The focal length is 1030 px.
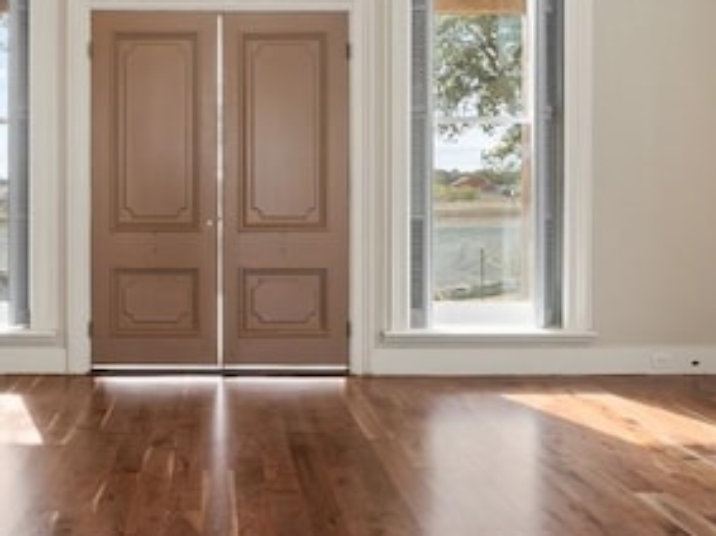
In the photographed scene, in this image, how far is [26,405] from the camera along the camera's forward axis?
17.2 feet

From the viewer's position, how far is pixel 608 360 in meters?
6.55

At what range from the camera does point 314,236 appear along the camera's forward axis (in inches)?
248

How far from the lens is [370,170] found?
6.27m

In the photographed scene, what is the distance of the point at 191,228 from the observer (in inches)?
245

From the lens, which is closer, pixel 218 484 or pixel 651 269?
pixel 218 484

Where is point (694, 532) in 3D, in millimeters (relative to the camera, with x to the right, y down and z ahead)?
(1071, 848, 3593)

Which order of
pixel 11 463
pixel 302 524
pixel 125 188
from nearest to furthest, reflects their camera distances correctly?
pixel 302 524, pixel 11 463, pixel 125 188

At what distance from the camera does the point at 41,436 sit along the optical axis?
15.1 feet

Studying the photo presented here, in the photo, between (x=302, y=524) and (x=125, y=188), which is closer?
(x=302, y=524)

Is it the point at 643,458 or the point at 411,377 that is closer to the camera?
the point at 643,458

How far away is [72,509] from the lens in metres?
3.55

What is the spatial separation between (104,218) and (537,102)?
2767 millimetres

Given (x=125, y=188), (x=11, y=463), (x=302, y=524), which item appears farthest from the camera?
(x=125, y=188)

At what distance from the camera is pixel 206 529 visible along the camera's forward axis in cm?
339

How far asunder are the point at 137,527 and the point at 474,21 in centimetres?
417

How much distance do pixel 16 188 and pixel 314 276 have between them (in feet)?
6.26

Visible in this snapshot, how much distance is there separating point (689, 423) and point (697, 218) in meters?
1.73

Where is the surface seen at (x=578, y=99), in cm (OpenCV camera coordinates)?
(131, -102, 641)

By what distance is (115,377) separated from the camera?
610 cm

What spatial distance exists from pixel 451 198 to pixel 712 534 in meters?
3.28

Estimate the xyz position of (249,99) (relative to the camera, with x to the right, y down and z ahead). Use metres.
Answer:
(-0.66, -1.02, 6.21)

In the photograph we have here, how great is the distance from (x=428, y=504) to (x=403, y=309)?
104 inches
